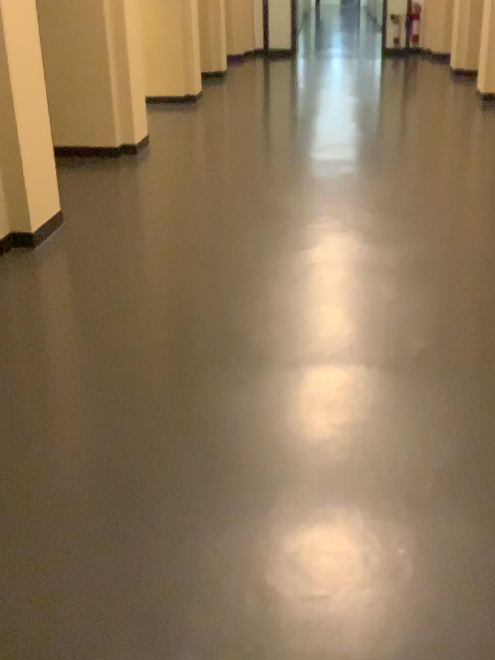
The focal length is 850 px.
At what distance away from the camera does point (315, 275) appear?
429 cm

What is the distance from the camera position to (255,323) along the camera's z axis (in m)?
3.73

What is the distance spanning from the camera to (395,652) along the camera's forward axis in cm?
190

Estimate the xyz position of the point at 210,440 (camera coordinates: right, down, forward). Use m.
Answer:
(-0.12, 0.36, 2.81)

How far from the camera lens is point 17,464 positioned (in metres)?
2.69

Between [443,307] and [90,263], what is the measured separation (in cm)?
190

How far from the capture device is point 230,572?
218cm

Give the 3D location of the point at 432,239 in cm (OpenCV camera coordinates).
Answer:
(105, -52, 479)

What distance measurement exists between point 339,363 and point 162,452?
2.95 feet

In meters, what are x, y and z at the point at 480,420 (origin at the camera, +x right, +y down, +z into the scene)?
(0.80, 0.31, 2.87)

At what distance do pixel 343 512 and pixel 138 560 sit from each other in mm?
591

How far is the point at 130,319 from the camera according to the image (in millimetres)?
3817

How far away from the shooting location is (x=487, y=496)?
8.06 feet

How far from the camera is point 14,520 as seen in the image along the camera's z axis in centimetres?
242

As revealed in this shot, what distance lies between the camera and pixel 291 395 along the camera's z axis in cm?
309
